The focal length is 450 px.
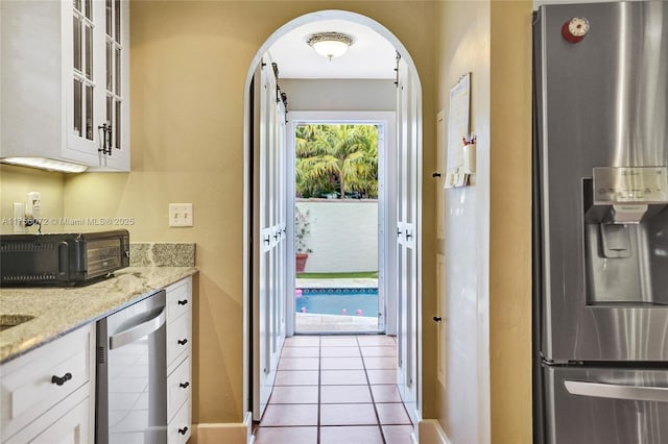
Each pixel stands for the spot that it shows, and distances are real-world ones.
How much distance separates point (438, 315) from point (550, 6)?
141 centimetres

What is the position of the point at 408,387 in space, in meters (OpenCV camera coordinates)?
(0.45, 1.00, 2.73)

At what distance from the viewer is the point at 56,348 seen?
3.59ft

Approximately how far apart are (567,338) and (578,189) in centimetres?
48

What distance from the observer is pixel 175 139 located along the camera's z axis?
7.31 ft

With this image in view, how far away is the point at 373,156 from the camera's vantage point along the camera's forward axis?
687cm

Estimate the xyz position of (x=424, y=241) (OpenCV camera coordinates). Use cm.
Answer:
(46, 10, 230)

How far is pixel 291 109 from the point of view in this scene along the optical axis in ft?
14.9

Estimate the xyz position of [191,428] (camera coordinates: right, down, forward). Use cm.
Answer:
(-69, 100, 218)

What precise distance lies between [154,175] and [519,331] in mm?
1770

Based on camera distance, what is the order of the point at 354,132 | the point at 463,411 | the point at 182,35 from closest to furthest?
1. the point at 463,411
2. the point at 182,35
3. the point at 354,132

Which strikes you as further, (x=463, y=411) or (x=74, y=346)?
(x=463, y=411)

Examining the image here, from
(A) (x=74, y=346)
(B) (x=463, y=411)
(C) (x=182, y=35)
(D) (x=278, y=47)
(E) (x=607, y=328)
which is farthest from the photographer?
(D) (x=278, y=47)

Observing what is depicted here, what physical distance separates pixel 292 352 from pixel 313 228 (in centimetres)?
309

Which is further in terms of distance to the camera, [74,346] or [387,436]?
[387,436]

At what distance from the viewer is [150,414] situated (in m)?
1.66

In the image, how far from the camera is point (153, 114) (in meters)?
2.22

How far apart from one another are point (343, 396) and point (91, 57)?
7.98 ft

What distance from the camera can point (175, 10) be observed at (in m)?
2.22

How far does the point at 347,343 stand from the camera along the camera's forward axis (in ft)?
14.1

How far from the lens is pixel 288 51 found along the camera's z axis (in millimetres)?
3844

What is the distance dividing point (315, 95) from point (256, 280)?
2612 mm

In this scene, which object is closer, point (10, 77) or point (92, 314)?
point (92, 314)
